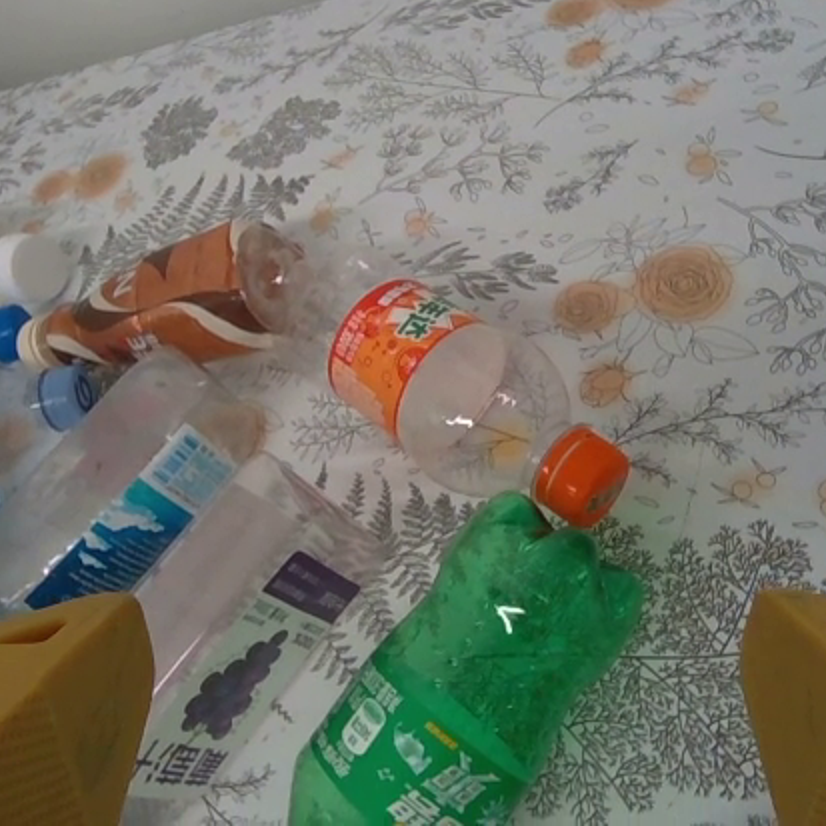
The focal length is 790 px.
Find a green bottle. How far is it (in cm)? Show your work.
Location: (443, 731)
Endpoints: (384, 640), (546, 756)
Size in pixels = √((546 - 384)² + (756 - 640)²) = 199 px
Physical size ≈ 5.8 cm
Distance from the camera = focal length × physical size / size in pixels = 790 × 5.8 / 199 = 23.0 cm
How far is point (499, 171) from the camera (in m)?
0.40
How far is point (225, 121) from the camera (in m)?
0.50
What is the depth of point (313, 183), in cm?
44.3
